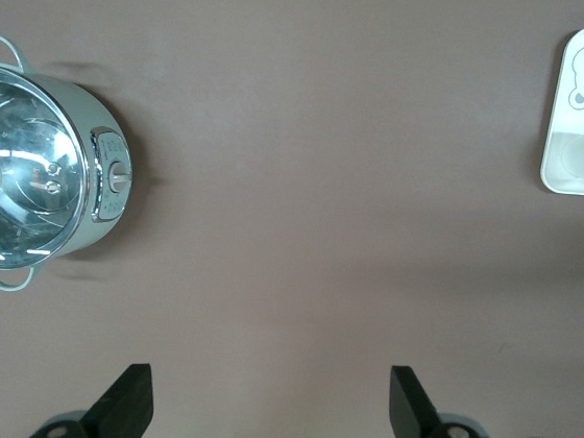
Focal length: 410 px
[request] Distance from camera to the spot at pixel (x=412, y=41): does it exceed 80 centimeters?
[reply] no
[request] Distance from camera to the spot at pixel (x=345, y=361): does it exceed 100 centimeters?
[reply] no
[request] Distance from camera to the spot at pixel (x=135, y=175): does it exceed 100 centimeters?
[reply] no
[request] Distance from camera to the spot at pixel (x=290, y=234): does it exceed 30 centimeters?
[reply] yes
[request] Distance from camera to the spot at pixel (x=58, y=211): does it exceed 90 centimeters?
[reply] no
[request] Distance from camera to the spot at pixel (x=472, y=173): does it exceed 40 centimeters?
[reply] yes
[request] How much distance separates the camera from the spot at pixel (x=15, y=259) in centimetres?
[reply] about 51.3 centimeters
